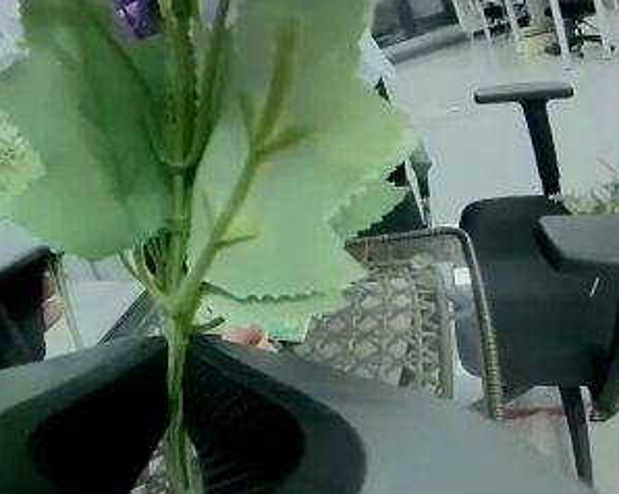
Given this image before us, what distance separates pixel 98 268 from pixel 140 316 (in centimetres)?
47.1

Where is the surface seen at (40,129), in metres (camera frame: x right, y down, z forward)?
(-0.072, -0.031, 0.060)

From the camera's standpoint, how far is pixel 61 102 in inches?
2.37

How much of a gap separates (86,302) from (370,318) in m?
0.75

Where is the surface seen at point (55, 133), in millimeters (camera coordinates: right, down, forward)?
(-68, -30, 62)

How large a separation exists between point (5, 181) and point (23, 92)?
150 mm

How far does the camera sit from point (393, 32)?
13.581 feet

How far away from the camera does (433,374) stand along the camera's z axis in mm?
378

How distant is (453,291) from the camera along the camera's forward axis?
1.512ft

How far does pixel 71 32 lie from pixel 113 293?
86.4 centimetres

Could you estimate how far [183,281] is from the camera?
0.311ft

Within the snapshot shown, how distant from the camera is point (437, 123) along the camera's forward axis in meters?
2.76

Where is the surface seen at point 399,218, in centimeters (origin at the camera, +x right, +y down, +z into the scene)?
(26.7, -7.7, 97.6)

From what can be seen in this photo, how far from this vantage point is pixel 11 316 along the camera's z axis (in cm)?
13.8

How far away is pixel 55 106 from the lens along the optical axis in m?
0.06

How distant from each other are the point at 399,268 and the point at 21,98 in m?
0.53

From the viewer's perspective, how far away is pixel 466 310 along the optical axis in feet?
1.41
